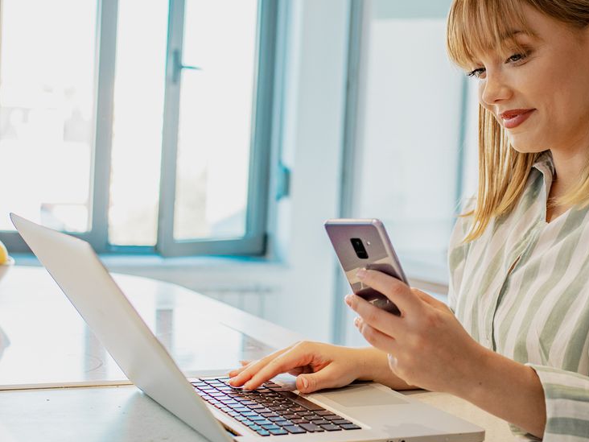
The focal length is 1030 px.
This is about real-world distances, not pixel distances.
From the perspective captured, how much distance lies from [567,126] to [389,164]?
3198 millimetres

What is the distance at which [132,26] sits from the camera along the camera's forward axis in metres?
4.19

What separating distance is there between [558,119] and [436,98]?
334cm

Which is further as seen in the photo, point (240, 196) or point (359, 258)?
point (240, 196)

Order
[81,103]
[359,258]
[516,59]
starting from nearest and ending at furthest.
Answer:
1. [359,258]
2. [516,59]
3. [81,103]

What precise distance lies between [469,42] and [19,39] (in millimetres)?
3101

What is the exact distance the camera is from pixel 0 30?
2.75m

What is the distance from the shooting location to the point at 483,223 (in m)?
1.42

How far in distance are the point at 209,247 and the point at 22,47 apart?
3.57 ft

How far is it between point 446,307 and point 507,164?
0.34 metres

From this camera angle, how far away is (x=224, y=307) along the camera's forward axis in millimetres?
1965

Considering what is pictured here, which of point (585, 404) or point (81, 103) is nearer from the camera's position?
point (585, 404)

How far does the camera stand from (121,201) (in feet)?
14.1

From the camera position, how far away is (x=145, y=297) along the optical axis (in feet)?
6.72

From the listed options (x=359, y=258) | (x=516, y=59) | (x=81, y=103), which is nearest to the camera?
(x=359, y=258)

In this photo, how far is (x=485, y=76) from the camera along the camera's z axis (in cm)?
133

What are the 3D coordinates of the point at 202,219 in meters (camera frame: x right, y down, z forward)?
(-0.39, -0.01, 4.32)

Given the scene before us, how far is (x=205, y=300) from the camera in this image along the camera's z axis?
6.65 feet

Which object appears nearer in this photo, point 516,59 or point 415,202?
point 516,59

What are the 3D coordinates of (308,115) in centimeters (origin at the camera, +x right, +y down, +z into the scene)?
(6, -44, 427)

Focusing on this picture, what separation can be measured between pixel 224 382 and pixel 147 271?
2.88 m

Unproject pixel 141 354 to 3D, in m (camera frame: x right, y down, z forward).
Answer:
(-0.16, 0.14, 1.05)

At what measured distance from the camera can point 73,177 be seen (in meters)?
4.20
